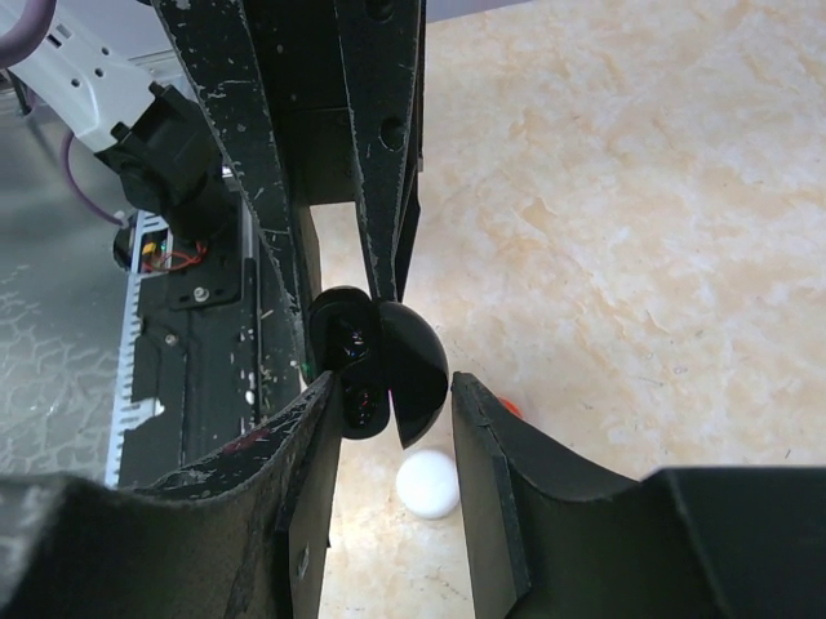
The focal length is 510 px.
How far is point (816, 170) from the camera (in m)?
0.472
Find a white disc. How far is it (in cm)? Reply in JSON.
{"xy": [426, 480], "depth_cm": 37.0}
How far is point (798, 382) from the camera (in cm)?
38.8
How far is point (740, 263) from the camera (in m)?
0.438
